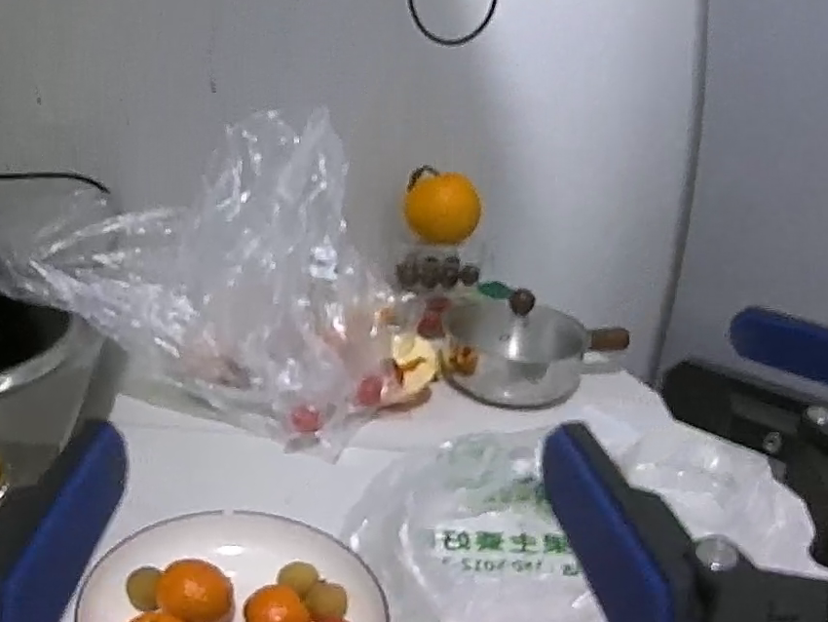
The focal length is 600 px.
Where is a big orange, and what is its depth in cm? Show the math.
Pixel: (443, 207)
Endpoints: (402, 209), (482, 209)
Span in the image = 482 − 402 = 80 px
Physical span ≈ 9.9 cm
Distance from the camera = focal length × physical span ÷ span in the image = 600 × 9.9 ÷ 80 = 74.2 cm
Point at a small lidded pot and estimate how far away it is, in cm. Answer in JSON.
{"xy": [517, 352], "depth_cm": 60.3}
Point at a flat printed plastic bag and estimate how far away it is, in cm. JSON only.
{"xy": [488, 577], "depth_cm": 35.6}
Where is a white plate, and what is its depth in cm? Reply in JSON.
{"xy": [256, 534], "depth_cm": 36.2}
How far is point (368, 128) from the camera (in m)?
0.79
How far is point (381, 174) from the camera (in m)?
0.81
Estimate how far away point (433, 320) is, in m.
0.71
